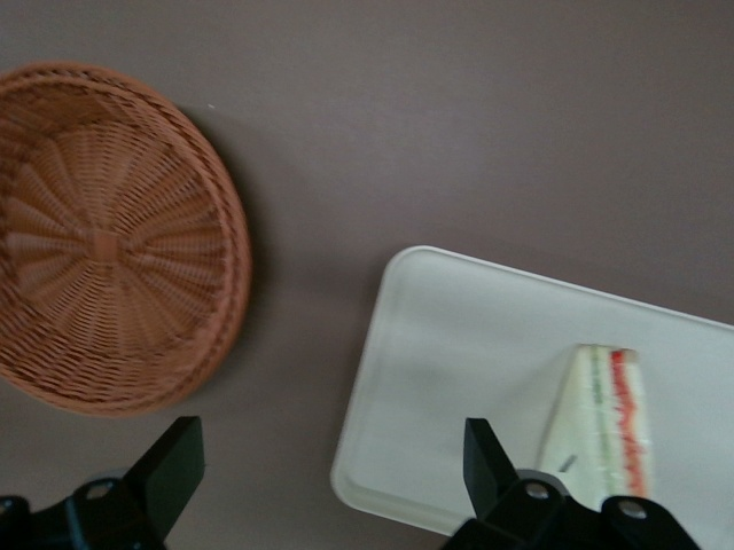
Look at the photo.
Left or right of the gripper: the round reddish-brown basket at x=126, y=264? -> left
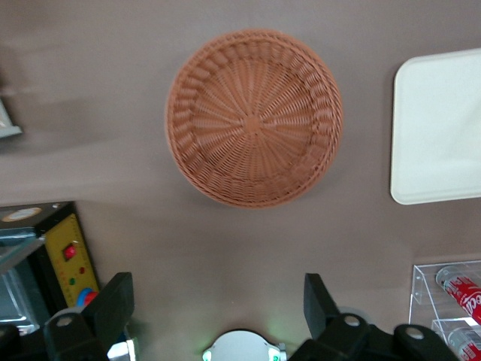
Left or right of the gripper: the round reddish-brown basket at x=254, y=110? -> right
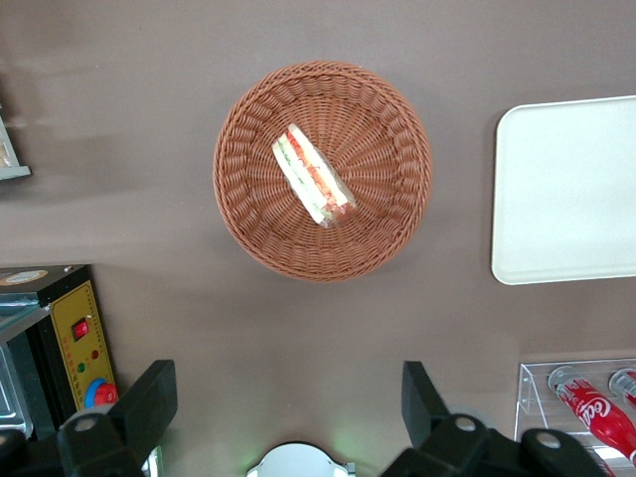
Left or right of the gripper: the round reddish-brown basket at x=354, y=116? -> right
